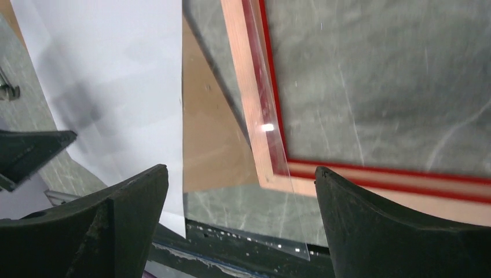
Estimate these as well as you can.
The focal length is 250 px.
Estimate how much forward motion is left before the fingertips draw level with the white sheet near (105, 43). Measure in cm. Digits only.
17.1
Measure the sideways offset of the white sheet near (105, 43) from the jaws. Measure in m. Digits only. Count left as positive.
0.153
